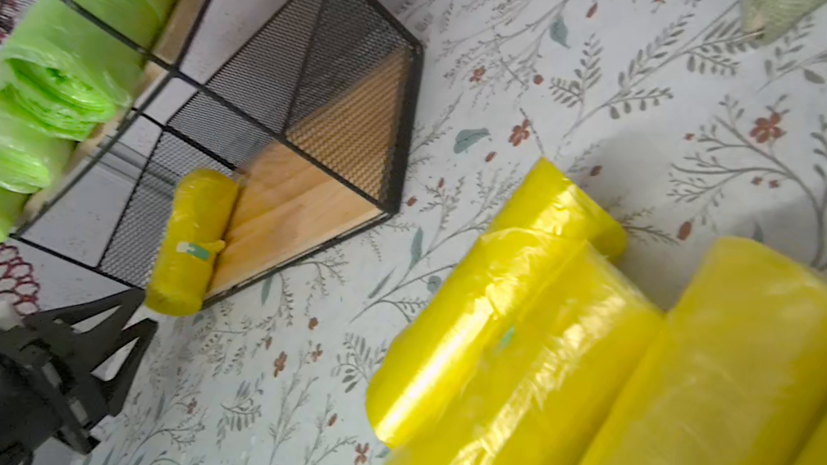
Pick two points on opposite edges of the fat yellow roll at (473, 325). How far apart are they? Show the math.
Real size ~ 13.3 cm
Opposite edges: (377, 435), (588, 197)
Size in pixels = sqrt((588 - 377)**2 + (435 - 197)**2) = 318 px
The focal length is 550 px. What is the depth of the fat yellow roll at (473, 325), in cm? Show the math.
Depth = focal length * real size / size in pixels = 550 * 13.3 / 318 = 23.0 cm
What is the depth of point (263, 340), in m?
0.45
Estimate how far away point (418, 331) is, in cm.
24.9
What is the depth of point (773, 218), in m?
0.21
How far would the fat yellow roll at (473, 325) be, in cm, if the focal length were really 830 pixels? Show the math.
Depth = focal length * real size / size in pixels = 830 * 13.3 / 318 = 34.7 cm
